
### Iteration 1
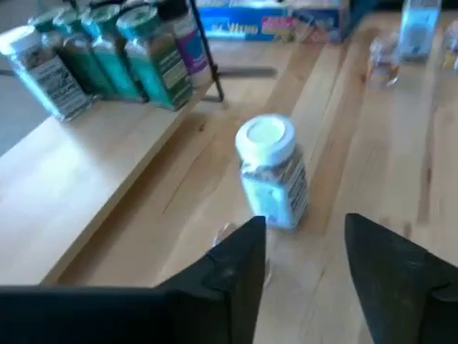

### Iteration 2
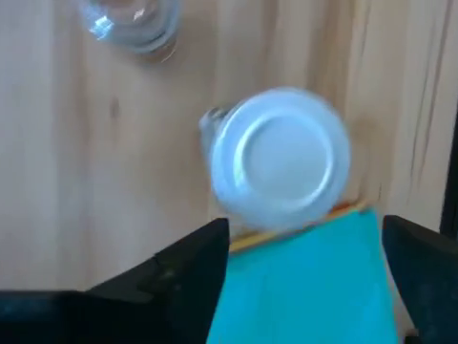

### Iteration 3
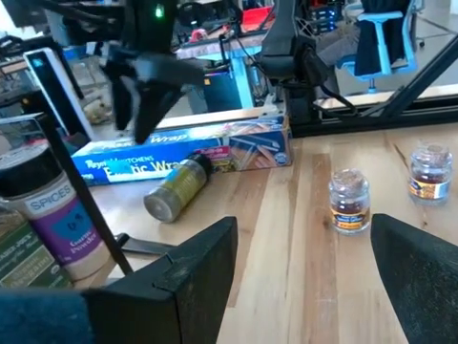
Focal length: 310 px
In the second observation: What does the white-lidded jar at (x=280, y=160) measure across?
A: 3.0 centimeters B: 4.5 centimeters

B: 4.5 centimeters

